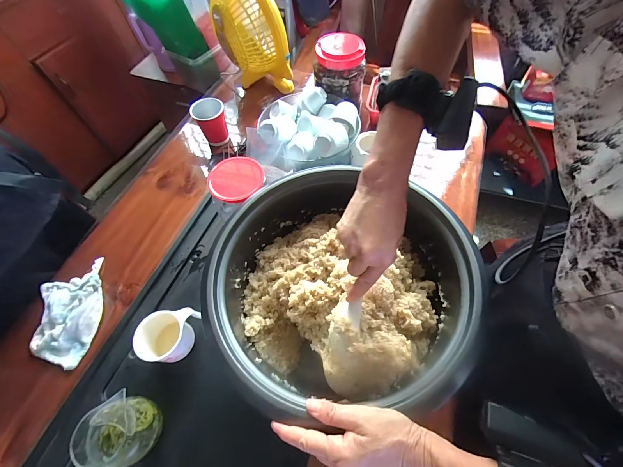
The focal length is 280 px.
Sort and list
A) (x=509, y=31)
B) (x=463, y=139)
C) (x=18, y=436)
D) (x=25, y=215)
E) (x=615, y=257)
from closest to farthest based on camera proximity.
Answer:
(x=615, y=257) < (x=509, y=31) < (x=463, y=139) < (x=18, y=436) < (x=25, y=215)

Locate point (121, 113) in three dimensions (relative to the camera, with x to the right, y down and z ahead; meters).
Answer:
(-0.858, -0.541, 1.281)

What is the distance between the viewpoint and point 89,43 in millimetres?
1050

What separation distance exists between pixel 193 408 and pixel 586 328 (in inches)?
21.00

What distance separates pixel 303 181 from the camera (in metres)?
0.481

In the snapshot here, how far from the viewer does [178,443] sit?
44.8 cm

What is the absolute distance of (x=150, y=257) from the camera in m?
0.574

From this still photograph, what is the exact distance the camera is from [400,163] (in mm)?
290

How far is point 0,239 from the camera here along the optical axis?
1.495ft

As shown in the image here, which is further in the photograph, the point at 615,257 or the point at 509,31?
the point at 509,31

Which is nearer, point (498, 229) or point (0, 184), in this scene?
point (0, 184)

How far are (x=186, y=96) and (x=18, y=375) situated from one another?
0.824 m

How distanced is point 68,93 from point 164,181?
882 mm

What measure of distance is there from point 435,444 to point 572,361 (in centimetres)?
17.7

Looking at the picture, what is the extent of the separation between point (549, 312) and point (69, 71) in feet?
5.099

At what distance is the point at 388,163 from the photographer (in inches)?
11.51

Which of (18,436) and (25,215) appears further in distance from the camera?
(25,215)

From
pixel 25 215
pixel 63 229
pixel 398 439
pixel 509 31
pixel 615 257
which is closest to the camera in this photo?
pixel 615 257

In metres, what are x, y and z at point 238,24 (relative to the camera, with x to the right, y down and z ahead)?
(-0.163, -0.466, 0.633)

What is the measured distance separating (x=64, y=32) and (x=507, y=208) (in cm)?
182.7

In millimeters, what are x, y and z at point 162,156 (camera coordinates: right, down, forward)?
(-368, -190, 700)

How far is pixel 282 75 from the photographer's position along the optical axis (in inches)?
30.02

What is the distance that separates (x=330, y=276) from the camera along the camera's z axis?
0.438 meters
